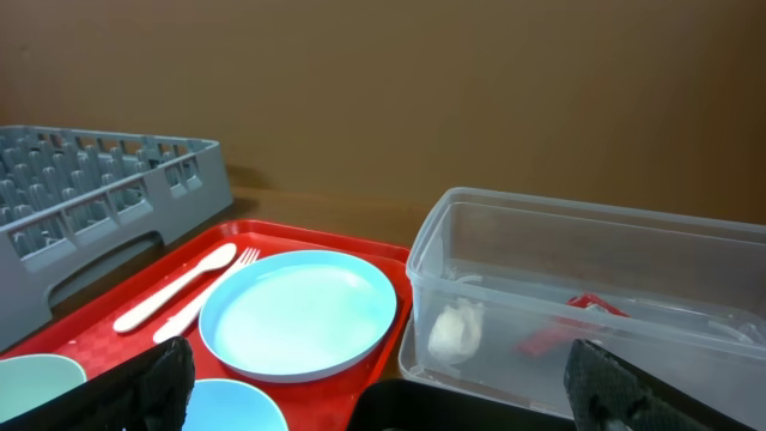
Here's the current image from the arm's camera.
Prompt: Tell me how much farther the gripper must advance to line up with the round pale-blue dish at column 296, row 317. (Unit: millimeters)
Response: Close to 230 mm.

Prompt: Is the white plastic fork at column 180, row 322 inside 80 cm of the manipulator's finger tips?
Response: Yep.

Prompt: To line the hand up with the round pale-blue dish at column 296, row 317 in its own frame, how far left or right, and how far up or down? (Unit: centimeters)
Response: Shift 8.3 cm to the left and 17.8 cm down.

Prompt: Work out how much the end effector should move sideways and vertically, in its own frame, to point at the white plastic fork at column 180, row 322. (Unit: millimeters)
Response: The in-plane displacement from the gripper axis to the white plastic fork at column 180, row 322 amounts to 191 mm to the left and 175 mm down.

